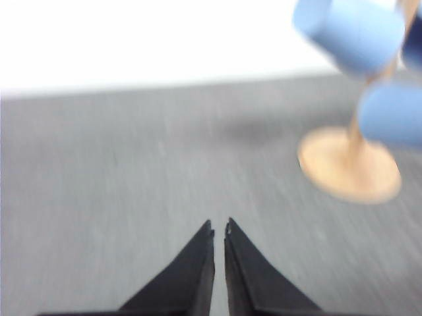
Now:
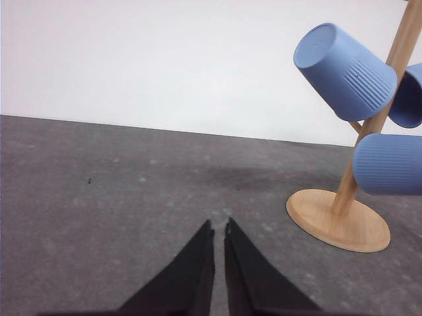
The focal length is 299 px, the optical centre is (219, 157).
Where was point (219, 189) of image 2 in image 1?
[233, 149]
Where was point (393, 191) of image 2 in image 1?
[399, 144]
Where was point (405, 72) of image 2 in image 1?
[416, 14]
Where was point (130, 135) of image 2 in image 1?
[143, 98]
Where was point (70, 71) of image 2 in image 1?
[71, 42]
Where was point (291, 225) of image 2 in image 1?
[303, 178]
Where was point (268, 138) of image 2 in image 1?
[280, 77]
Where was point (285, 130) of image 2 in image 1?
[298, 65]
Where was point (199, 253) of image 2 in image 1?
on the gripper
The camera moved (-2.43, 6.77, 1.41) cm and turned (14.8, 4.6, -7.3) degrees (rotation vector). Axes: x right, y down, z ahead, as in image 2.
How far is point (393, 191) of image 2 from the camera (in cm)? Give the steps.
In image 1: (399, 144)
Lens distortion: small
With the camera's turn undone = (399, 144) rotated by (-14.8, -4.6, 7.3) degrees = (368, 242)
Shift in y = 242 - 191 = 51 px
Pixels from centre = 242 - 157 = 85 px
Depth = (focal length * move down - pixels from centre * move ahead) / shift = (299 * 6.77 - 85 * 1.41) / 51 = (2024.23 - 119.85) / 51 = 1904.38 / 51 = 37.3 cm
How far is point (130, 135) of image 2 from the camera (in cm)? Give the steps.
In image 1: (143, 98)
Lens distortion: small
With the camera's turn undone = (143, 98) rotated by (-14.8, -4.6, 7.3) degrees = (122, 165)
Shift in y = 165 - 135 = 30 px
Pixels from centre = 165 - 157 = 8 px
Depth = (focal length * move down - pixels from centre * move ahead) / shift = (299 * 6.77 - 8 * 1.41) / 30 = (2024.23 - 11.28) / 30 = 2012.95 / 30 = 67.1 cm
